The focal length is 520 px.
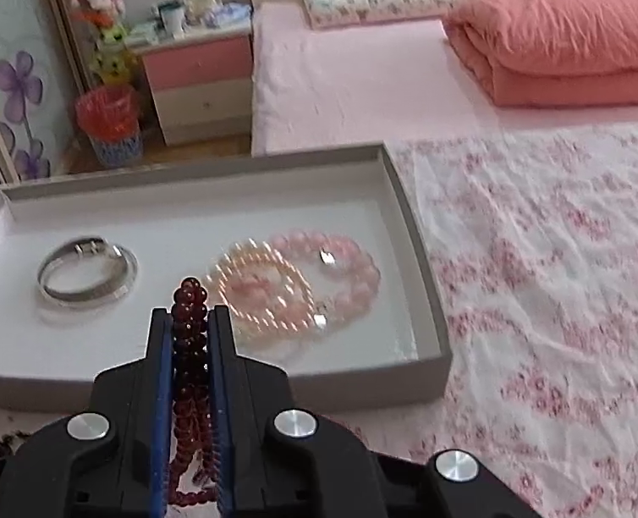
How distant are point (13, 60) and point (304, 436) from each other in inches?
79.81

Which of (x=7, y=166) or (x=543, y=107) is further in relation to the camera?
(x=7, y=166)

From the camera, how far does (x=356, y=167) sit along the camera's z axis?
394 mm

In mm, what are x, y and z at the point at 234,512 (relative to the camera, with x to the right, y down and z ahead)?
(-10, 37, 68)

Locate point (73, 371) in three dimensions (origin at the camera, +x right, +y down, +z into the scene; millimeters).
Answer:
(-139, 70, 276)

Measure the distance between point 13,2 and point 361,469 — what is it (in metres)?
2.14

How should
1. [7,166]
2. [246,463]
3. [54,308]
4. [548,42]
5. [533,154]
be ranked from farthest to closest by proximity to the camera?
[7,166]
[548,42]
[533,154]
[54,308]
[246,463]

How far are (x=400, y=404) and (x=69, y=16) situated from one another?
2.42 m

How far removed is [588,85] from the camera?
3.504 feet

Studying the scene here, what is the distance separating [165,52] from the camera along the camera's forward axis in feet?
6.04

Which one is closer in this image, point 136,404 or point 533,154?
point 136,404

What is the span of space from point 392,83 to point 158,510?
4.419 feet

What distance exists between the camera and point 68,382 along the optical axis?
22.9cm

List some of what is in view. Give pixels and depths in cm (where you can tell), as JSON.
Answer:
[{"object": "dark red bead bracelet", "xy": [191, 388]}, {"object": "tray", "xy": [410, 238], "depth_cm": 31.9}, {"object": "black bead bracelet", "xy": [9, 439]}]

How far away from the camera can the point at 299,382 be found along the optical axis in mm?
231

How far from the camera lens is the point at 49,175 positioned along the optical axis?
1.87m

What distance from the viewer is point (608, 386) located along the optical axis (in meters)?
0.24

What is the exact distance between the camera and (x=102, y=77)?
6.576 feet
